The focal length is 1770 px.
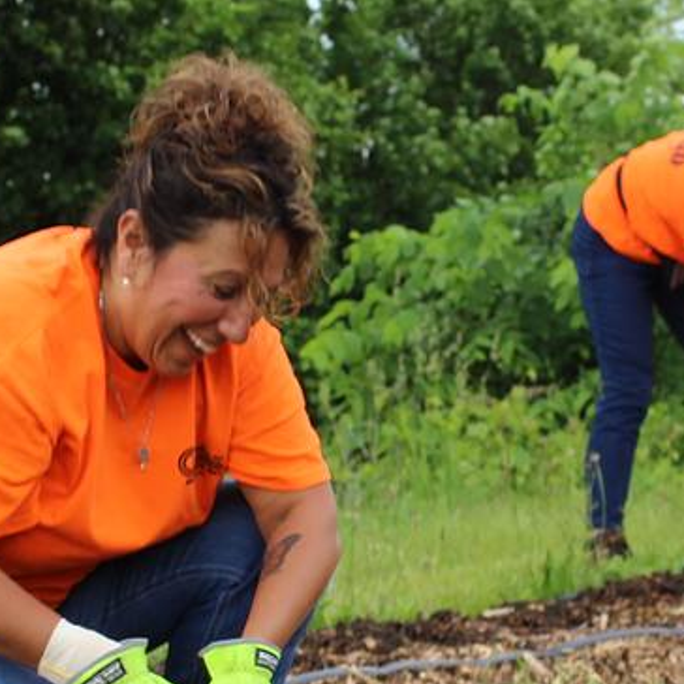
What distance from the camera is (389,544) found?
6006 millimetres

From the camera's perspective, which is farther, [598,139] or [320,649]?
[598,139]

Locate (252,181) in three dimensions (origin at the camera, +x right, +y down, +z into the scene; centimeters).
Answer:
(-12, -21, 243)

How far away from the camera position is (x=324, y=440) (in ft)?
37.0

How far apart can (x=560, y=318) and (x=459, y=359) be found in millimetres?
645

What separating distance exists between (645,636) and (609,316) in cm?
149

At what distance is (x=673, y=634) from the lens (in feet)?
14.6

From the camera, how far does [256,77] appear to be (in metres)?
2.61

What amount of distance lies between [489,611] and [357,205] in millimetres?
17410

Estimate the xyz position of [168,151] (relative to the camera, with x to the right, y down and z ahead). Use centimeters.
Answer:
(-24, -26, 246)

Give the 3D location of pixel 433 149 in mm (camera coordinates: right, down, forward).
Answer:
(1094, -2290, 21532)

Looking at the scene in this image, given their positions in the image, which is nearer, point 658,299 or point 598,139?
point 658,299

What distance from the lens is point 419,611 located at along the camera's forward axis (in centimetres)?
491

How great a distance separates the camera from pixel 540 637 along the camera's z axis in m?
4.45

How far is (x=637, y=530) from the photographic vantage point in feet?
21.1

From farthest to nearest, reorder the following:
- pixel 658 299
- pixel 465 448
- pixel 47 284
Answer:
pixel 465 448 → pixel 658 299 → pixel 47 284

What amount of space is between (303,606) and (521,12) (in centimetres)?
2140

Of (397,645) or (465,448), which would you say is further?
(465,448)

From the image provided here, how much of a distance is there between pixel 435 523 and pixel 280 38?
13.5m

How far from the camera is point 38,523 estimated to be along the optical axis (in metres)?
2.65

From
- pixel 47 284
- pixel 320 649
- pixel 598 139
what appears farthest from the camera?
pixel 598 139

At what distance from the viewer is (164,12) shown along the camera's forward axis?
17.3 meters

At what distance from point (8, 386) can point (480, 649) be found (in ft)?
7.03
